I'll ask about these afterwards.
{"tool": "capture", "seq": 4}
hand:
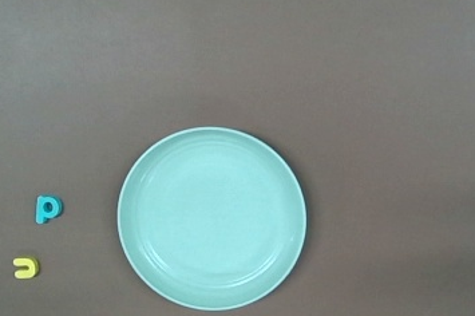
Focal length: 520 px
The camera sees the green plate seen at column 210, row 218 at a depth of 56.5 cm.
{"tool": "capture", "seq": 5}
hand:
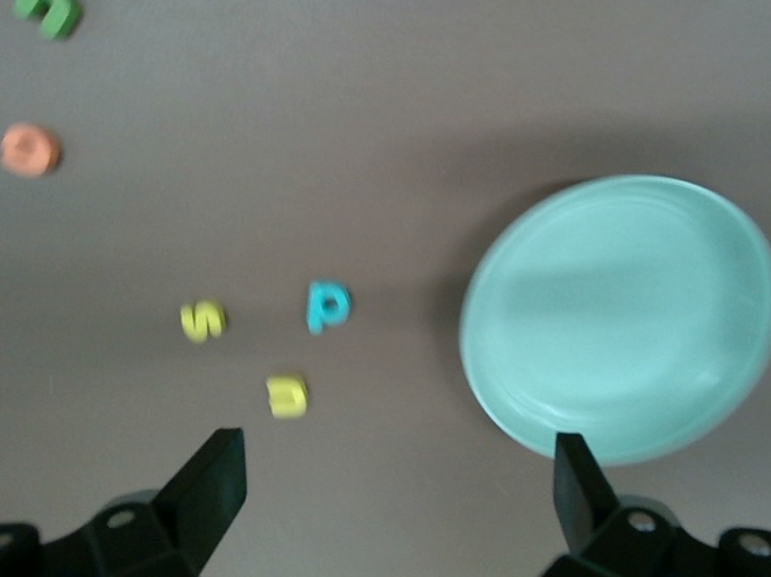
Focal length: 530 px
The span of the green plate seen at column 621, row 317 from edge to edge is 20.0 cm.
